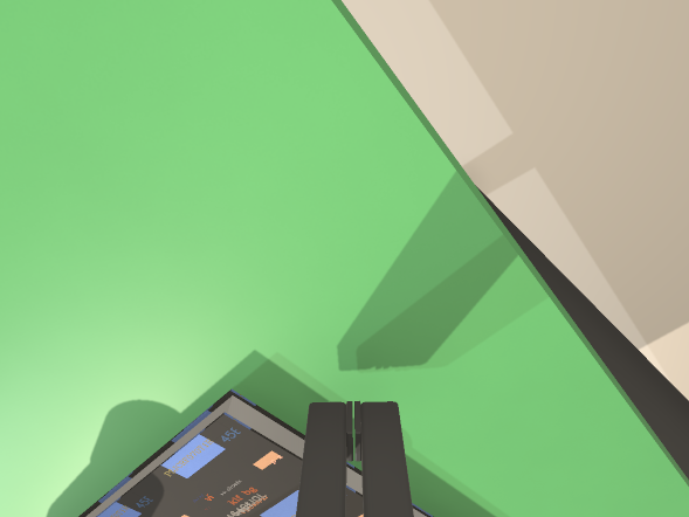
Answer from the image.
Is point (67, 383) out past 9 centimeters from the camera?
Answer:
Yes
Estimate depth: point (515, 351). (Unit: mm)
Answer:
152
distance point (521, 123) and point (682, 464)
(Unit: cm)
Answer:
71.3
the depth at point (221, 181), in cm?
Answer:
11.8
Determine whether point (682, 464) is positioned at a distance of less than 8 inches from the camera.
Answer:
No
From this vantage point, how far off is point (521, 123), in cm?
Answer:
83.4
